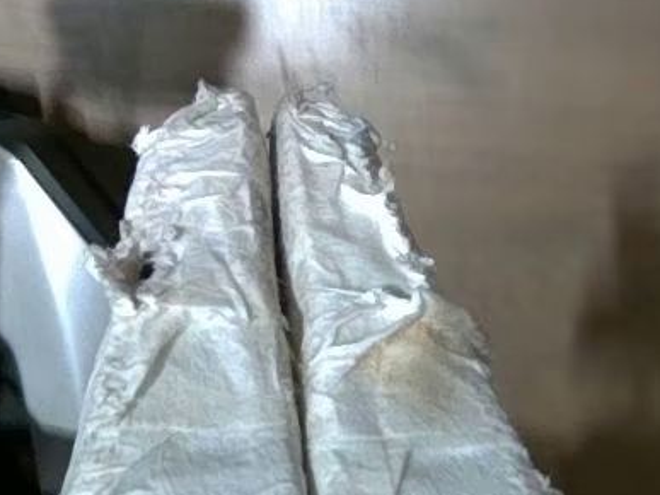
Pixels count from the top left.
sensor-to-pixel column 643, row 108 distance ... 73 cm.
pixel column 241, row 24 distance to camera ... 74 cm.
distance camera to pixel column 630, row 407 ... 77 cm.
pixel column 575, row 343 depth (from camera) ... 77 cm.
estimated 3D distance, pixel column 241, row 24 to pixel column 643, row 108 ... 26 cm.
